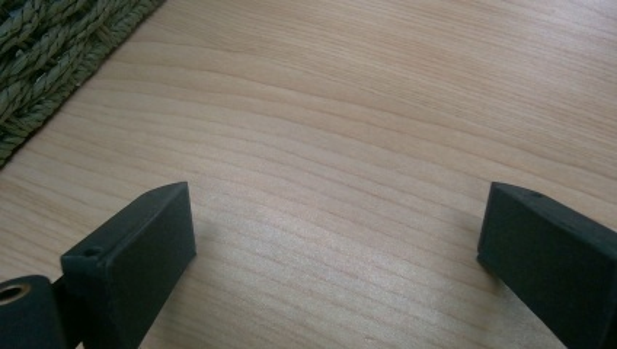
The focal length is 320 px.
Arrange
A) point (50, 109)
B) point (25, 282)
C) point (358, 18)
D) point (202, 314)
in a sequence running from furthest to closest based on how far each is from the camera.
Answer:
point (358, 18) → point (50, 109) → point (202, 314) → point (25, 282)

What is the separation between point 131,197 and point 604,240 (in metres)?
0.126

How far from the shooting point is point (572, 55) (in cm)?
13.8

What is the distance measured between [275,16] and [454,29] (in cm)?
8.4

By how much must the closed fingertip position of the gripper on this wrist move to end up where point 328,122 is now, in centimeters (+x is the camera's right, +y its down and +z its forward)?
(-0.1, -2.6, 1.0)

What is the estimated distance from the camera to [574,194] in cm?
10.8

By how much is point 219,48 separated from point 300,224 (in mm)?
89

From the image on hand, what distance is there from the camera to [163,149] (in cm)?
11.7

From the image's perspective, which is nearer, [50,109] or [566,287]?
[566,287]

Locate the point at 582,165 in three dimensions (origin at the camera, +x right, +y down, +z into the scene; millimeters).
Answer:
(99, -3, 114)

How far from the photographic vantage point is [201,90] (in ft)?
0.424

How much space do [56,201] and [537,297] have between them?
143 millimetres

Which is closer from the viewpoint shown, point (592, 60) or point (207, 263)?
point (207, 263)

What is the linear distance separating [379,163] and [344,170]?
13 mm

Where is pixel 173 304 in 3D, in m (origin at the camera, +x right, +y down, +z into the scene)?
(-0.039, 0.038, 0.092)

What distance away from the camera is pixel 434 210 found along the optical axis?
0.106 m

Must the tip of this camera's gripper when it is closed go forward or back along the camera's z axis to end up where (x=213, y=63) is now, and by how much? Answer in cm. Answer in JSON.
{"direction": "forward", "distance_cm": 2.4}

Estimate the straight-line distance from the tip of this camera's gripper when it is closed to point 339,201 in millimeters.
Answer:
6

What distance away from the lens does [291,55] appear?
0.138 metres

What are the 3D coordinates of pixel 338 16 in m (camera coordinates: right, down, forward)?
(0.014, -0.075, 0.150)

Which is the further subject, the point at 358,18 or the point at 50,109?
the point at 358,18

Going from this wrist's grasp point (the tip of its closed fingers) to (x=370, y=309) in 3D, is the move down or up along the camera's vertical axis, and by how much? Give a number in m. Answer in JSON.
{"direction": "down", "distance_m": 0.033}

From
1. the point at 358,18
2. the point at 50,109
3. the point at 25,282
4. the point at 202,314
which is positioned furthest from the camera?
the point at 358,18

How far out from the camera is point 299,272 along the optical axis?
96mm

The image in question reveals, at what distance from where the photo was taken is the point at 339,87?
0.426 feet

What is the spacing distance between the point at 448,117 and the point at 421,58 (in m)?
0.032

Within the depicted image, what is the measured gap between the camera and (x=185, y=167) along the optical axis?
0.113 metres
